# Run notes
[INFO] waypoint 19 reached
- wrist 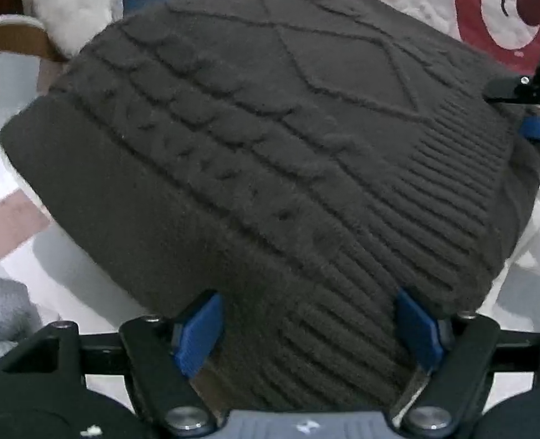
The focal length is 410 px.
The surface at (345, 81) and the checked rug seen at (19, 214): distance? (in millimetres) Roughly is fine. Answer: roughly 271 mm
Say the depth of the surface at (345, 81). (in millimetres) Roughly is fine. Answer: roughly 211 mm
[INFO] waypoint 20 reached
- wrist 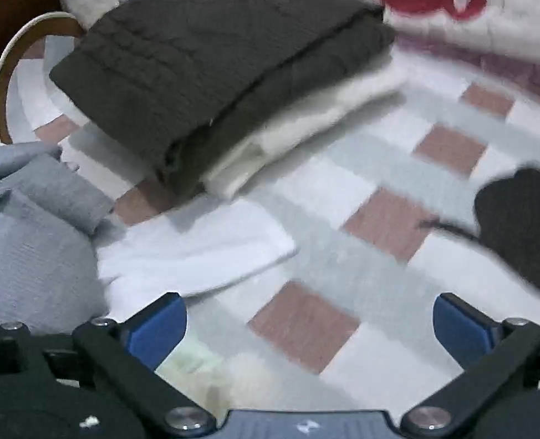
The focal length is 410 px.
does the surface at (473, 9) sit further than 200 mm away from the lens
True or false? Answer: true
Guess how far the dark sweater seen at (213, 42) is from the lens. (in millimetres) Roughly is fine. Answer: roughly 377 mm
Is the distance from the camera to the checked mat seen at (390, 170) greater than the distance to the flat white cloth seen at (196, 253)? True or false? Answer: true
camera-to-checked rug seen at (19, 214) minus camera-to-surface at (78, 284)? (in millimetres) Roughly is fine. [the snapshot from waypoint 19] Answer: roughly 43 mm
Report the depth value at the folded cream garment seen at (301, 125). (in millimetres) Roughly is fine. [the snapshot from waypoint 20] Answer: roughly 393 mm
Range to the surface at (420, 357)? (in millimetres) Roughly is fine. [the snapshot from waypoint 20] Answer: roughly 268 mm
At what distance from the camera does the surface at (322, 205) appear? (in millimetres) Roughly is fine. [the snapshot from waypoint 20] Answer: roughly 376 mm
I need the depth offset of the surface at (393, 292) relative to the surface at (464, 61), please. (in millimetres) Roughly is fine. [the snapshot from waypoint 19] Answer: roughly -114 mm
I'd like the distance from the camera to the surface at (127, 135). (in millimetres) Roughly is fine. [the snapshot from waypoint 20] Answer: roughly 351 mm
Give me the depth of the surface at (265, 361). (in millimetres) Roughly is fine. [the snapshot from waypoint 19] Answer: roughly 141 mm
